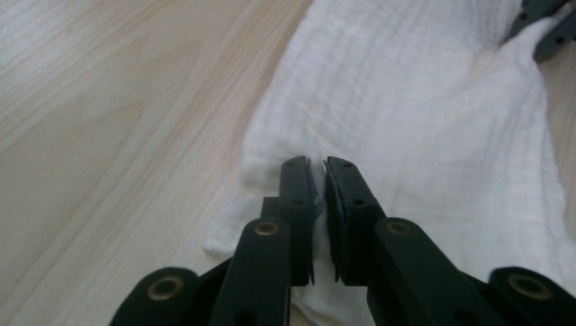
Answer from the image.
**What depth does the camera see the spot at (x=435, y=247) at?**
6.3 cm.

**Camera distance of the spot at (x=465, y=241)?**
9.7 cm.

**distance camera the spot at (x=193, y=222)**
10.9 cm.

